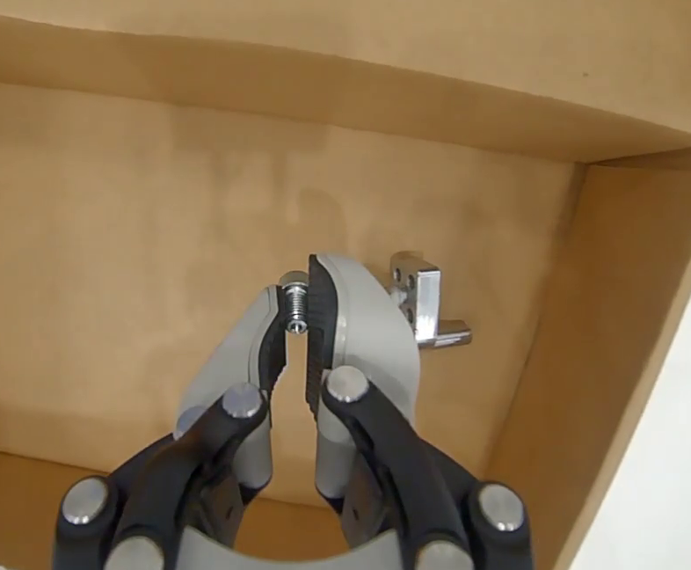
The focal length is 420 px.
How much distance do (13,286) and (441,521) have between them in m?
0.217

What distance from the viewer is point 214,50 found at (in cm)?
11.8

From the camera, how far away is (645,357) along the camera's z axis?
6.01 inches

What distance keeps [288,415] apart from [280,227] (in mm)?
98

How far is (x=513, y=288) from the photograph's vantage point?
0.683ft

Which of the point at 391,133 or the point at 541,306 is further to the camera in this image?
the point at 541,306

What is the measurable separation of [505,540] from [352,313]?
56mm

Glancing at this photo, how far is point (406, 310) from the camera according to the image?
0.613 ft

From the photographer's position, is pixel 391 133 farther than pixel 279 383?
No

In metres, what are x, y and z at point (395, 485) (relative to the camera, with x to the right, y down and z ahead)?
(0.009, 0.034, 0.072)

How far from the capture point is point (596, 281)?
0.181m

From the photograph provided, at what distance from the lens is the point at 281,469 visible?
0.226 metres

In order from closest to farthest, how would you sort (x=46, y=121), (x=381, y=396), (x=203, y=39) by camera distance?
(x=381, y=396)
(x=203, y=39)
(x=46, y=121)

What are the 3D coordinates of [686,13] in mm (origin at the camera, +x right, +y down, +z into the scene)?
(98, -78, 127)

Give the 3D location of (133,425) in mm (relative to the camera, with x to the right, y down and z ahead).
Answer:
(-111, 76, 213)

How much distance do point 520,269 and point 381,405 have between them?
0.469ft

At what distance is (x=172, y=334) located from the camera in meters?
0.201

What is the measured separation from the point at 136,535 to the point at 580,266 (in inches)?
7.60

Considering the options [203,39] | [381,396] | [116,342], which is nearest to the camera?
[381,396]

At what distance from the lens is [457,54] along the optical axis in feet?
0.391

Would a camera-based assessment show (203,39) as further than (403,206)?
No

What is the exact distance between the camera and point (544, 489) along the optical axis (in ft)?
0.623

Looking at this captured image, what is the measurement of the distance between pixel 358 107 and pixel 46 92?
0.137 m
